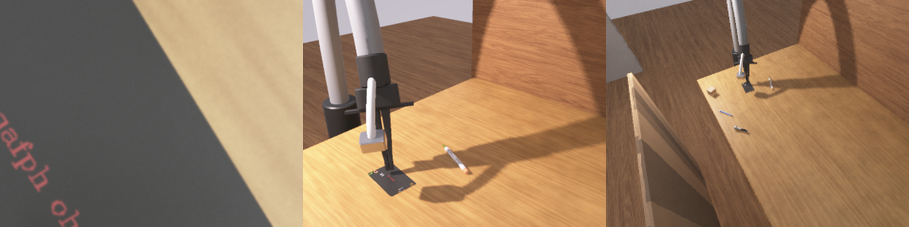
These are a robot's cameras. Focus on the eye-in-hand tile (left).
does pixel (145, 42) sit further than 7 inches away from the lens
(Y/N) N
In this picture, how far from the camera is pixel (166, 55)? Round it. About 3 inches
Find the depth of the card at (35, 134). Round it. About 3 inches
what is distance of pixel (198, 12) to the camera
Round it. About 3 inches
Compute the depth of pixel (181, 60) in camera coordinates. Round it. About 3 inches
